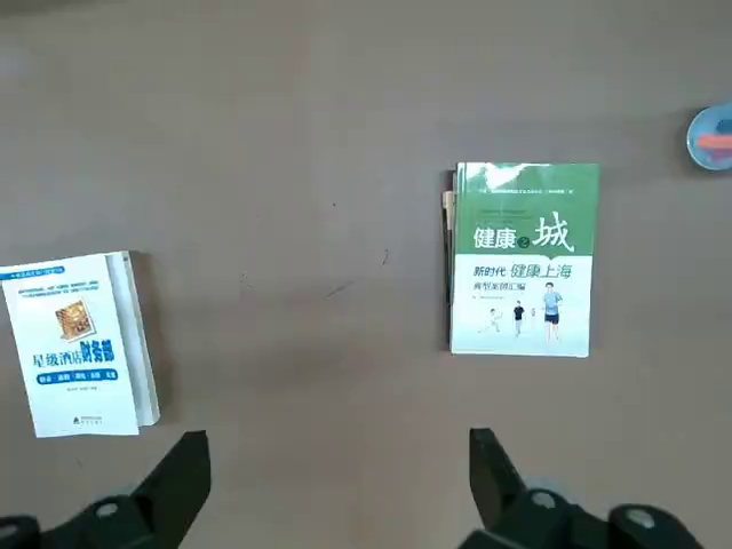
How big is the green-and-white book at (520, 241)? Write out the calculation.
Actual size: about 24.0 cm
Edges: (519, 355), (522, 164)
Size in the image = sqrt((522 - 519)^2 + (355 - 164)^2) = 191 px
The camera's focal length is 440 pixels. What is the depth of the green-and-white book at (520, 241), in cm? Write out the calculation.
Distance from the camera = focal length * actual size / size in the image = 440 * 24.0 / 191 = 55.3 cm
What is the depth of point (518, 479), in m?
0.11
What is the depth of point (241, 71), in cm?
57.4
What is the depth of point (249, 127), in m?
0.58
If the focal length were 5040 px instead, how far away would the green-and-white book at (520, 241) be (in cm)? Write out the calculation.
Distance from the camera = focal length * actual size / size in the image = 5040 * 24.0 / 191 = 633.3 cm
